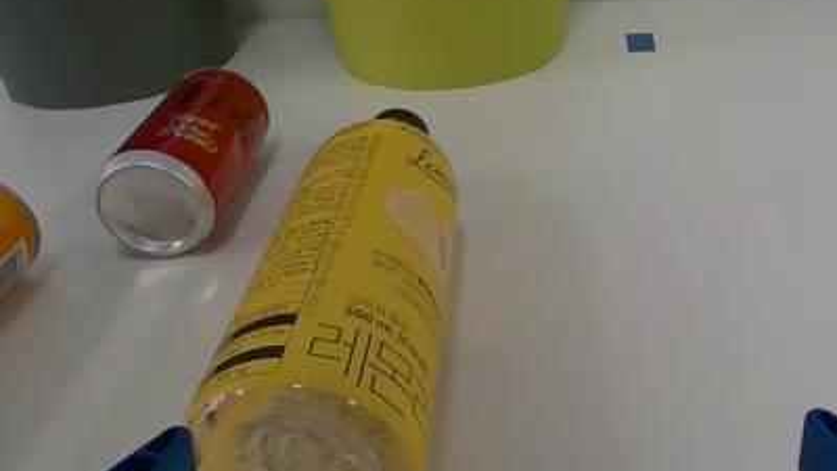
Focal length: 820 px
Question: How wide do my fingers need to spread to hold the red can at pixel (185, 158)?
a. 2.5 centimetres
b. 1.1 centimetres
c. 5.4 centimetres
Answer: c

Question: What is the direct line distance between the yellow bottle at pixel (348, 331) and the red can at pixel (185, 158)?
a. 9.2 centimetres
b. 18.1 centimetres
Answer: b

